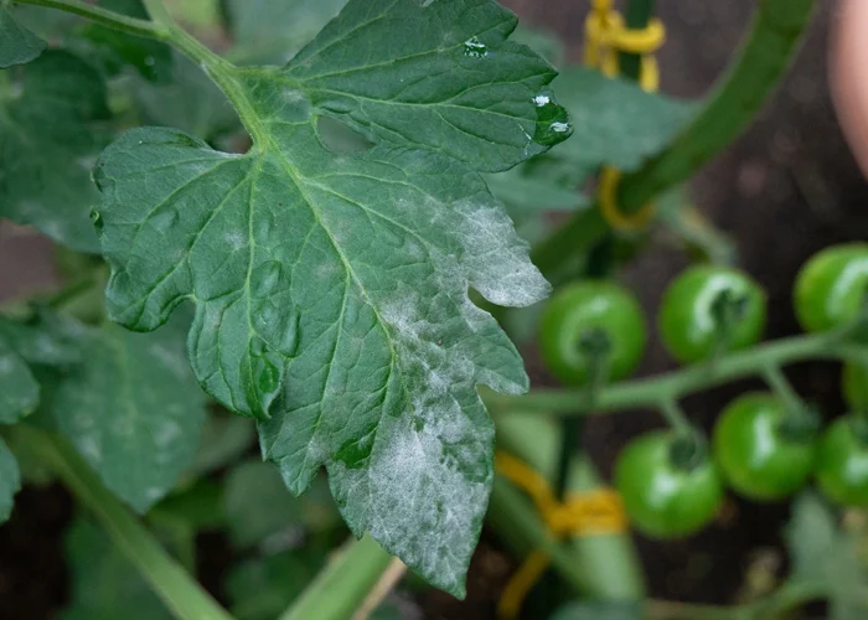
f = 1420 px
Prompt: Camera distance of the point at (778,466), in inches? Round it.
Response: 12

Prompt: The green unripe tomato near (666,487) is how far from the camera, in inches? Round it.
Response: 13

Prompt: Figure out whether the point at (29,194) or the point at (611,208) is nearer the camera.
Response: point at (29,194)

Prompt: How far away from the viewer does the green plant stem near (682,380) sit, in inches? Round it.
Response: 12

Prompt: How far back from the lens is the green leaf near (132,411), in inches? Round it.
Response: 11

Prompt: 30 inches: is the point at (541,175) farther than that from the camera?
Response: No.

